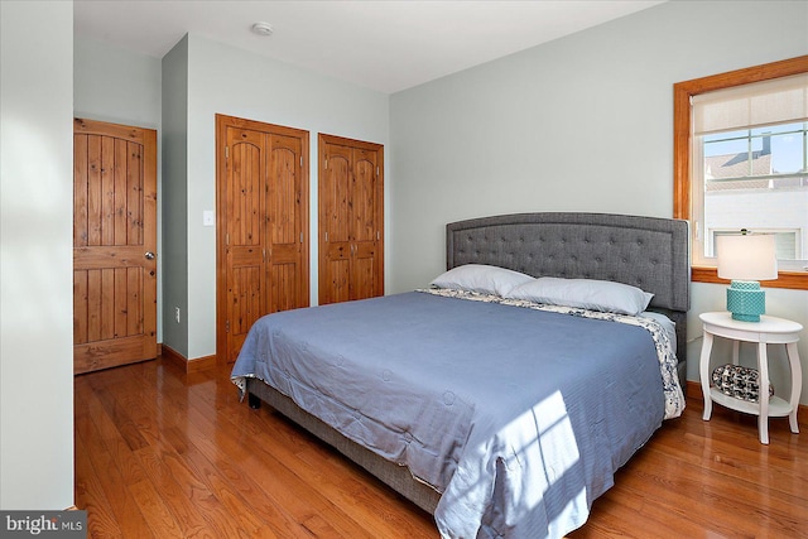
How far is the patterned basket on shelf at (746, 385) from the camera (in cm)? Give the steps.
Opposite edges: (710, 375), (774, 391)
True size ≈ 37.7 cm
Size in pixels = √((774 - 710)² + (391 - 375)²) = 66 px
Focal length ≈ 430 px
Distance from the camera = focal length × true size / size in pixels = 430 × 37.7 / 66 = 245.6 cm
